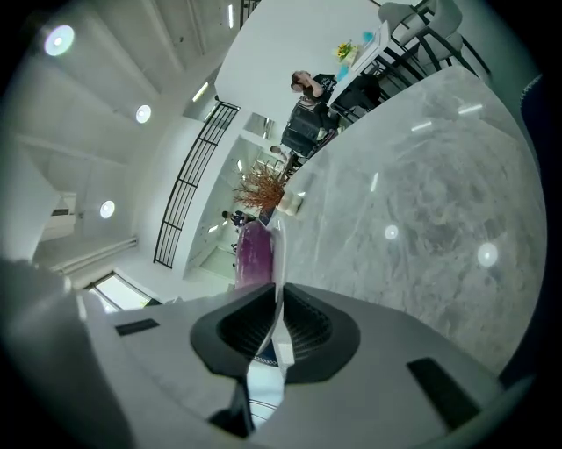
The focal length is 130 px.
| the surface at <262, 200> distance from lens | 20.6in |
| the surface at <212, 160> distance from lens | 158.7in |
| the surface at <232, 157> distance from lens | 178.6in |
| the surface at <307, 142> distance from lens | 135.8in |
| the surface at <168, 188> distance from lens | 153.3in |
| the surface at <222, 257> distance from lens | 291.4in |
